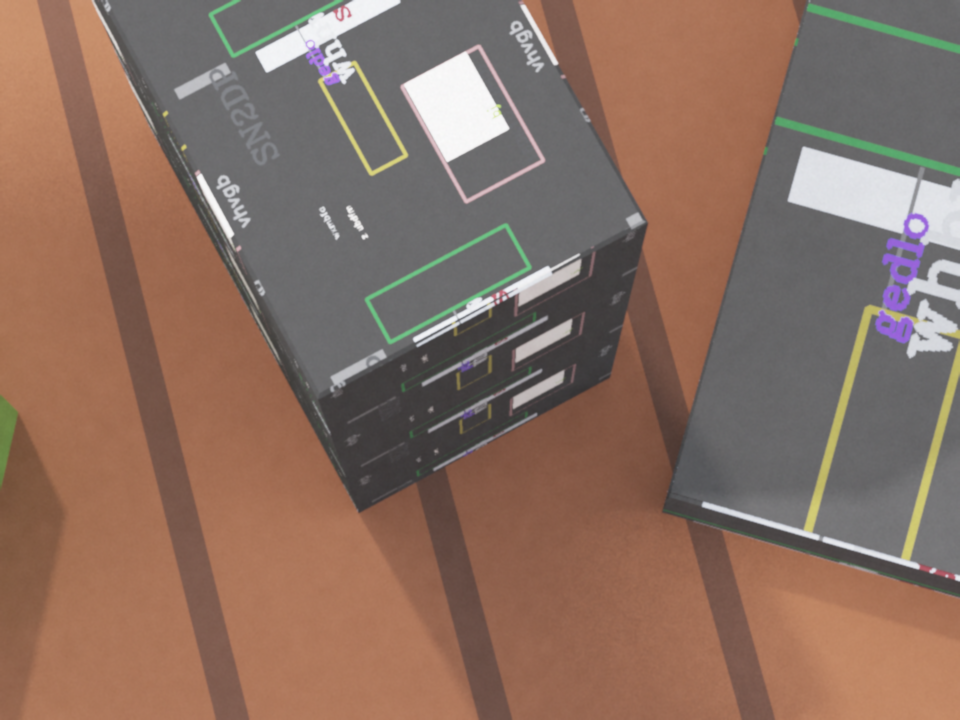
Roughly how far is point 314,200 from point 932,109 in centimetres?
19.7

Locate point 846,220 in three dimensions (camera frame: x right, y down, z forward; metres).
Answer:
(0.082, -0.031, 0.658)

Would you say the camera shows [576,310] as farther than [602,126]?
No

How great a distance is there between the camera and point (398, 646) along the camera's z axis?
0.67 m

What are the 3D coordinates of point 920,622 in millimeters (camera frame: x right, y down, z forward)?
(101, 60, 671)

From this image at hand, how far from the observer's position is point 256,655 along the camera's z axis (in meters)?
0.67

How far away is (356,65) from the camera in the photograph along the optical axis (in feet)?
1.72

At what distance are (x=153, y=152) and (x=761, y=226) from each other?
0.14 m

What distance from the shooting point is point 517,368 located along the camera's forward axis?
596 mm

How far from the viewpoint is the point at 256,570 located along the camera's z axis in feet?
2.21

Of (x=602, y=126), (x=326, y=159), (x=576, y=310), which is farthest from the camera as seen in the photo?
(x=602, y=126)

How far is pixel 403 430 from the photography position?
59.5 centimetres

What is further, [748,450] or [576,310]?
[748,450]

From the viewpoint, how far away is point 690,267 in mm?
686

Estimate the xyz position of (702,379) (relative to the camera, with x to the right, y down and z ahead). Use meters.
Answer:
(0.050, 0.004, 0.652)

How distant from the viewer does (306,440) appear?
679 millimetres

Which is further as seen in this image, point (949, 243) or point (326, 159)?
point (949, 243)

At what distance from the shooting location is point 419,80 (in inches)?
20.56

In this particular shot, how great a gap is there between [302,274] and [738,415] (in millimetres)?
163

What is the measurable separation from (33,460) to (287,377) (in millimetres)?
67

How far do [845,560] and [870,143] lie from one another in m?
0.10

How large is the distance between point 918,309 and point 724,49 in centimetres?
8.5

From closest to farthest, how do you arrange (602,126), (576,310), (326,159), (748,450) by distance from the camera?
(326,159)
(576,310)
(748,450)
(602,126)
